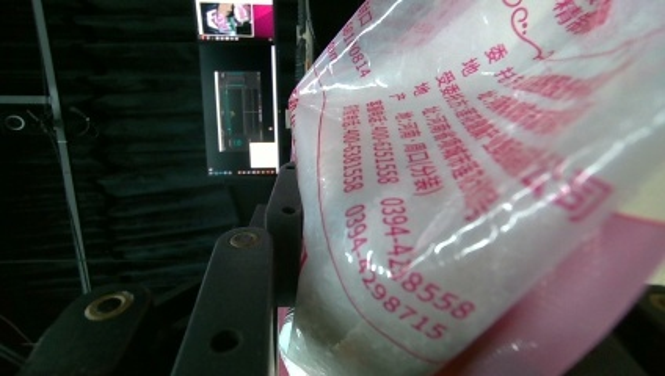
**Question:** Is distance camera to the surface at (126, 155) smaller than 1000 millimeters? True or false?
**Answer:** false

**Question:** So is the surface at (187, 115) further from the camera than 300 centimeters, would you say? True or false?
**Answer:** false

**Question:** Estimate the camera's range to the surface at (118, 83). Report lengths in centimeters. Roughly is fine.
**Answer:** 205 centimeters

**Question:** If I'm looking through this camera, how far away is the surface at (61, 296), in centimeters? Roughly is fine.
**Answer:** 226 centimeters

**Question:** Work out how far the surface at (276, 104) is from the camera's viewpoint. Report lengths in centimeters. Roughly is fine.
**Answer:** 192 centimeters

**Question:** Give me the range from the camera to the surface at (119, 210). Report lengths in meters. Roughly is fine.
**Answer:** 2.19 meters

